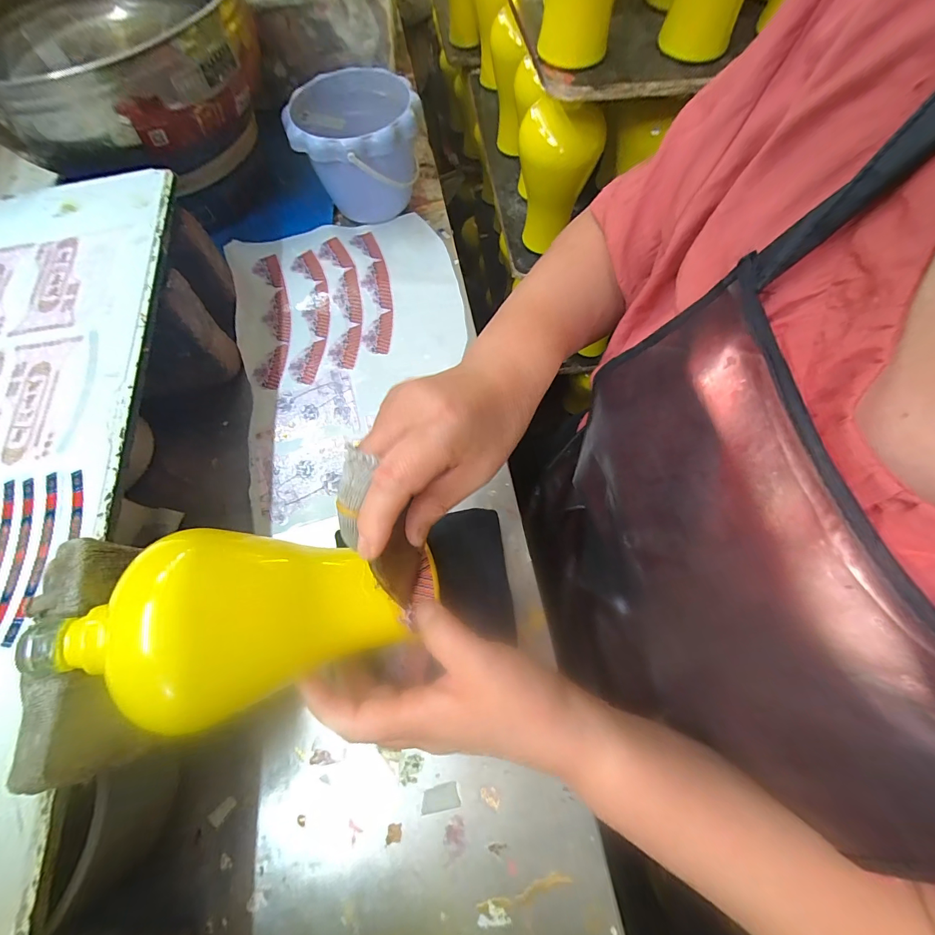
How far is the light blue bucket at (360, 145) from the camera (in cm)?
51.1
